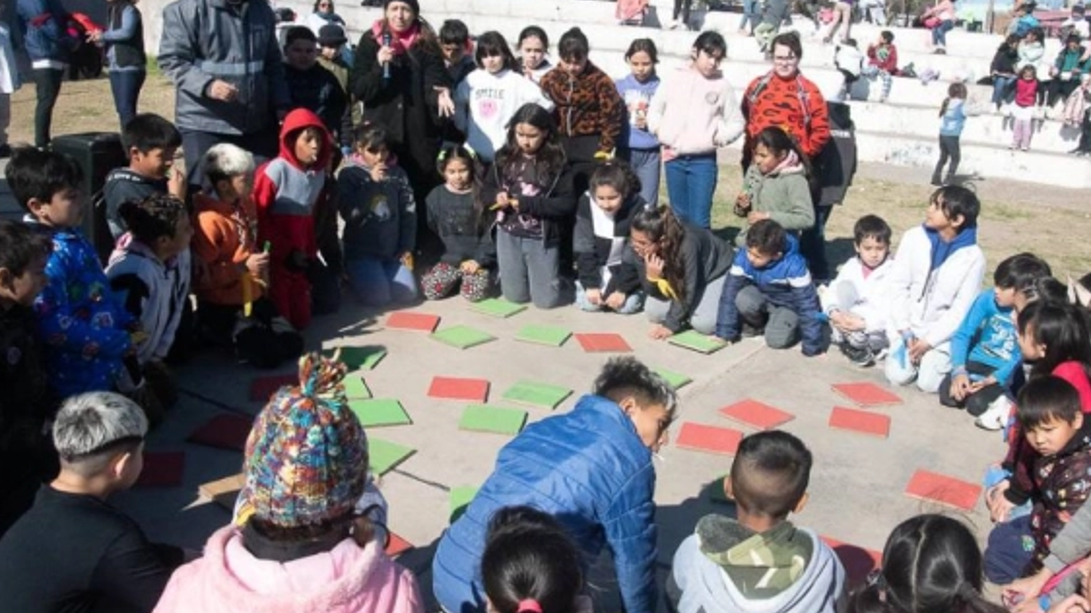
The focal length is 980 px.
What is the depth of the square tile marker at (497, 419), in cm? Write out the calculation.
Edges: (461, 415), (526, 422)
Actual size across the line of sight ≈ 29.6 cm
Size in the image = sqrt((526 - 461)^2 + (422 - 415)^2) = 65 px
Depth = focal length * actual size / size in the image = 980 * 29.6 / 65 = 446.3 cm
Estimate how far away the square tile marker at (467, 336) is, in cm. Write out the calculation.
Edges: (433, 336), (493, 336)
Actual size across the line of sight ≈ 33.2 cm
Size in the image = 493 - 433 = 60 px
Depth = focal length * actual size / size in the image = 980 * 33.2 / 60 = 542.3 cm
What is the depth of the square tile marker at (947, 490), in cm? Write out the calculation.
Edges: (908, 481), (979, 499)
Actual size across the line of sight ≈ 30.8 cm
Size in the image = sqrt((979 - 908)^2 + (499 - 481)^2) = 73 px
Depth = focal length * actual size / size in the image = 980 * 30.8 / 73 = 413.5 cm
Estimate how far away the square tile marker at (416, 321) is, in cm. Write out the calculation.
Edges: (386, 317), (438, 323)
Actual size across the line of sight ≈ 30.9 cm
Size in the image = sqrt((438 - 386)^2 + (323 - 317)^2) = 52 px
Depth = focal length * actual size / size in the image = 980 * 30.9 / 52 = 582.3 cm
